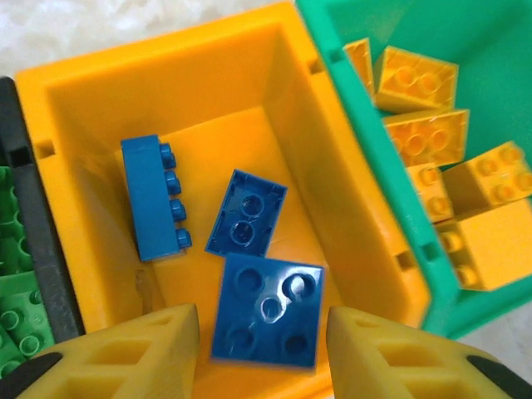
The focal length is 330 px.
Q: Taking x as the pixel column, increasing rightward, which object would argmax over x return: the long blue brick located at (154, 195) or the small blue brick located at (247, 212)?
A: the small blue brick
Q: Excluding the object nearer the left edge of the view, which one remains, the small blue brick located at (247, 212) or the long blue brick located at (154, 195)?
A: the small blue brick
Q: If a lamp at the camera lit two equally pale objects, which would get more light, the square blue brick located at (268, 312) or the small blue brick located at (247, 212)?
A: the square blue brick
